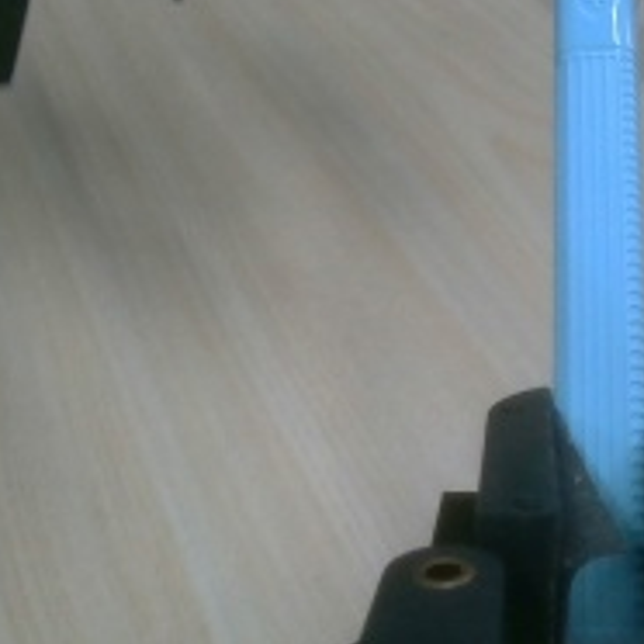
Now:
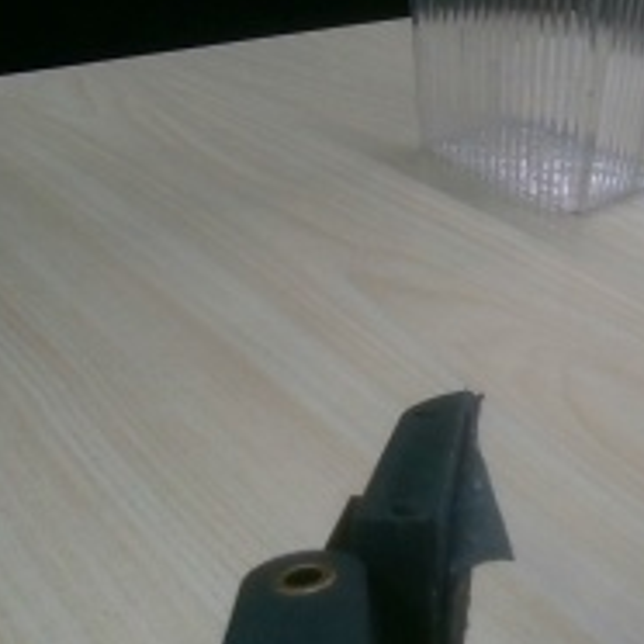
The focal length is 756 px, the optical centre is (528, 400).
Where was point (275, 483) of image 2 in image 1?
[380, 351]
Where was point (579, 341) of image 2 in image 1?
out of view
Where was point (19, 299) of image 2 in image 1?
[177, 118]
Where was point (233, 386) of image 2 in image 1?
[358, 242]
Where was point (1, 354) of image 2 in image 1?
[155, 174]
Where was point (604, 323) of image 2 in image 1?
out of view
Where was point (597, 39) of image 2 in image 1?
out of view
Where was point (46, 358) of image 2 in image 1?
[194, 184]
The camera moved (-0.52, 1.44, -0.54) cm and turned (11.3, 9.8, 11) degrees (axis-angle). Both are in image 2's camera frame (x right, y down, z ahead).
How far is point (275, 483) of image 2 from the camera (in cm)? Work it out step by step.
Same point in image 1: (380, 351)
Lens distortion: small
Corrected for the turn = (380, 351) rotated by (-11.3, -9.8, -11) degrees = (245, 546)
Parallax in y = 546 - 483 = 63 px
Pixels from centre = 546 - 400 = 146 px
Depth = (focal length * move down - pixels from centre * move ahead) / parallax = (756 * 1.44 - 146 * (-0.54)) / 63 = (1088.64 - (-78.84)) / 63 = 1167.48 / 63 = 18.5 cm
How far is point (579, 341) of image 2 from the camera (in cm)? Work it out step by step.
Same point in image 1: out of view, so can't triangulate
Depth by eye: about 24.5 cm
